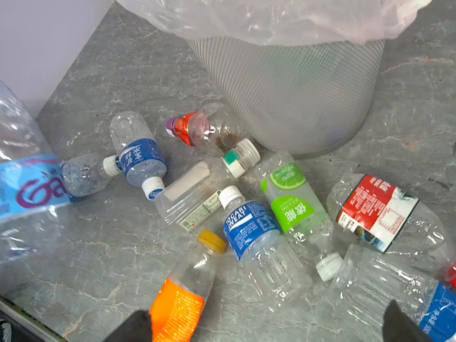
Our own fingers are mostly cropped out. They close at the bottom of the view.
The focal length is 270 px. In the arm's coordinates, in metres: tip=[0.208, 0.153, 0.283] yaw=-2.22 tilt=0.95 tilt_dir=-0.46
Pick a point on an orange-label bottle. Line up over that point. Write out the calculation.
Orange-label bottle: pixel (177, 307)
Where the gripper would land: (323, 317)
Offset right in the picture ~ -0.168 m
Offset up in the picture ~ 0.011 m
Picture right, in the arm's axes = (cos(yaw), sin(yaw)) = (cos(-2.22), sin(-2.22)) = (-0.605, -0.797)
Picture up, in the arm's axes = (-sin(yaw), cos(yaw)) = (0.797, -0.605)
Move = offset right * picture right + offset up * picture up = -0.168 * (-0.605, -0.797) + 0.011 * (0.797, -0.605) = (0.110, 0.127) m
New position = tip + move = (0.208, 0.153) + (0.110, 0.127) = (0.318, 0.280) m
Length of the move = sqrt(0.110**2 + 0.127**2) = 0.168 m
Lined up before moving (within 0.02 m)? 0.168 >= 0.02, so no
